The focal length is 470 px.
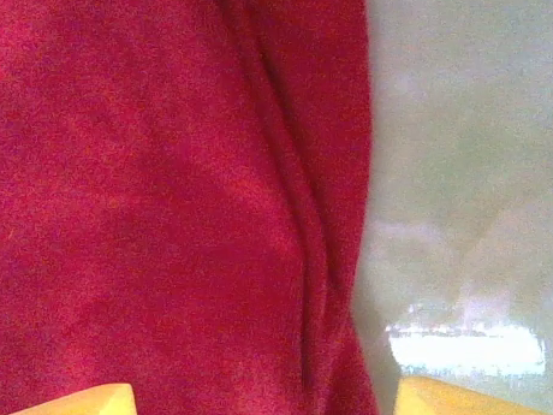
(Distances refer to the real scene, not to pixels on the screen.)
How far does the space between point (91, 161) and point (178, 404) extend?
0.07 meters

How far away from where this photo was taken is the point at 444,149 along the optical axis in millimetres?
99

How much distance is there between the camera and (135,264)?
5.13 inches

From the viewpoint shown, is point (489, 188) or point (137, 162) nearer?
point (489, 188)

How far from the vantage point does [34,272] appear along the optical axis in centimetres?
14.0

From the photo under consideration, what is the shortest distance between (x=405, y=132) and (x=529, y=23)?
0.095ft

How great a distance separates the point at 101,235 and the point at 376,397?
88 millimetres

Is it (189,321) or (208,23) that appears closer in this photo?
(208,23)

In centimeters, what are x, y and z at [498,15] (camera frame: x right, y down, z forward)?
(4.1, -3.5, 8.8)

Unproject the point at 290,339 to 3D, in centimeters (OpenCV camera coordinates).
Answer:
(0.4, 3.5, 12.3)

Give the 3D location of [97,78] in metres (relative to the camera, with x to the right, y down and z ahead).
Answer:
(-0.046, -0.033, 0.118)

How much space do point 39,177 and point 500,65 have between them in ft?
0.39

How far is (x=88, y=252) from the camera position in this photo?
13.3cm

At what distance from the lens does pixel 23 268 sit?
0.14 metres

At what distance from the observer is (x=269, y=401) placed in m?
0.13

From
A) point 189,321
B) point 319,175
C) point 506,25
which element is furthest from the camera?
point 189,321

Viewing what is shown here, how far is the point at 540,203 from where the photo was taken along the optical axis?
3.80 inches

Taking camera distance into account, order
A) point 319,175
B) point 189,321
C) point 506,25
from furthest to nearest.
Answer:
point 189,321
point 319,175
point 506,25

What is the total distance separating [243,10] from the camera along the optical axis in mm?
101

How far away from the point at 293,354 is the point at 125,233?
0.185 feet

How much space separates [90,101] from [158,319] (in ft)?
0.20

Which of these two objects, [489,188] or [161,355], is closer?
[489,188]

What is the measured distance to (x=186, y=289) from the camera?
0.13 metres
